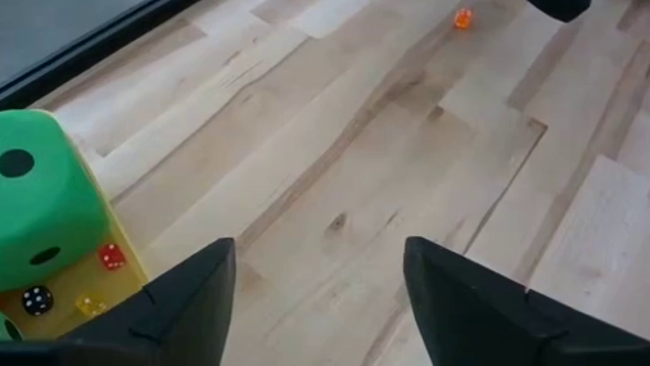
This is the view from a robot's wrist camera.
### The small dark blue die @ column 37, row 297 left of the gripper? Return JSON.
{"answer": true}

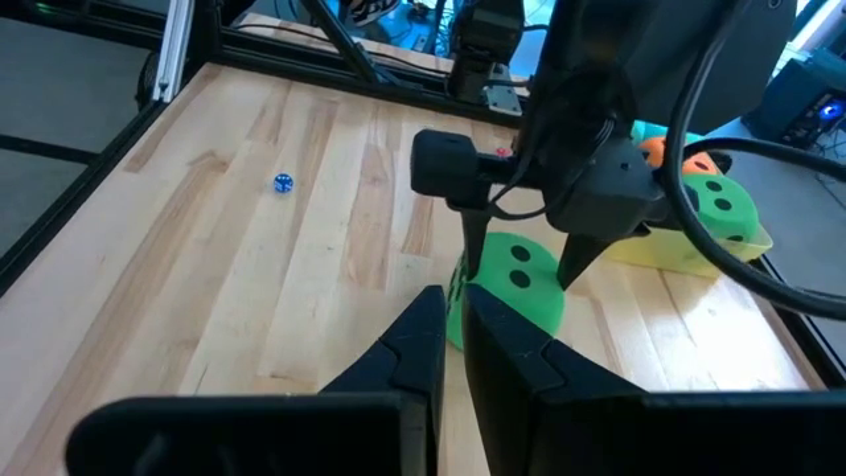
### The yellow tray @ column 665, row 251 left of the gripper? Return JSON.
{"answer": false}

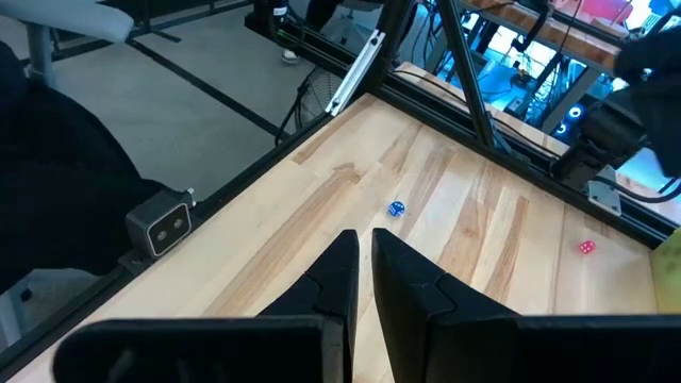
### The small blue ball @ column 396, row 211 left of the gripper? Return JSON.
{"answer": false}

